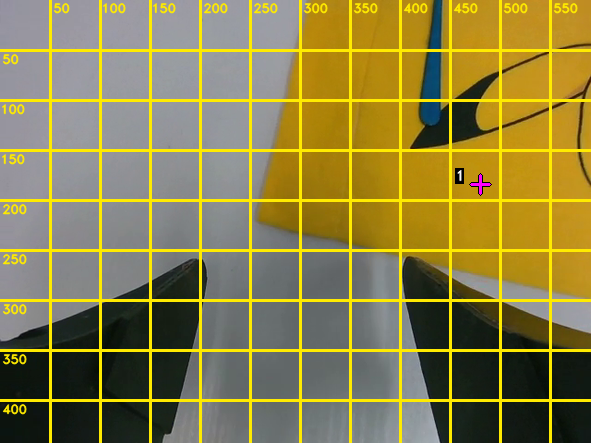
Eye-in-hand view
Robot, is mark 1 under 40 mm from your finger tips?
No
